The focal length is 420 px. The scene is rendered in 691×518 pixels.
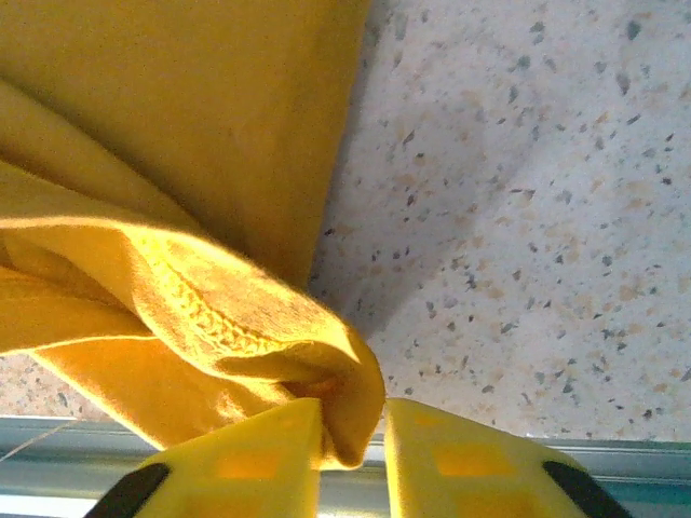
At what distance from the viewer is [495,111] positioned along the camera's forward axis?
9.2cm

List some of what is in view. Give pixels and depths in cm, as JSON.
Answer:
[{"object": "shirt", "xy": [270, 324], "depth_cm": 9.4}]

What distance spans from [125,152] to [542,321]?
108mm

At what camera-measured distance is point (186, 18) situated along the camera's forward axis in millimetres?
93

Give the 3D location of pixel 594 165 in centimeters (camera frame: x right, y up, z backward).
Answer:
(5.4, 2.1, -9.2)

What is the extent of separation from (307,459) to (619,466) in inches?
4.25

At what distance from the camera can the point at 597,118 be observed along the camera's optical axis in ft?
0.29

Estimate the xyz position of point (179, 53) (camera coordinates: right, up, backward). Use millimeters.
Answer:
(-38, 47, -95)

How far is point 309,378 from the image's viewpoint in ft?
0.33

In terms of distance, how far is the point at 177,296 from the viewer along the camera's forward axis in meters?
0.09

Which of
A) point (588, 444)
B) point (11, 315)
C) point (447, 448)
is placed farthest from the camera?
point (588, 444)

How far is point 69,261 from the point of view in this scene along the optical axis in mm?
103

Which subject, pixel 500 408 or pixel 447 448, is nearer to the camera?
pixel 447 448

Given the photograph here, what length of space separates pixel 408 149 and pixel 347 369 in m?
0.05

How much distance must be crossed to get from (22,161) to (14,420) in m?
0.10

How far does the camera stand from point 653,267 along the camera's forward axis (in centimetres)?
9.5

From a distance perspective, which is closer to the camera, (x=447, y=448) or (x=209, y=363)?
(x=447, y=448)

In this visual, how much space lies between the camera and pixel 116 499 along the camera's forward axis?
2.21 inches
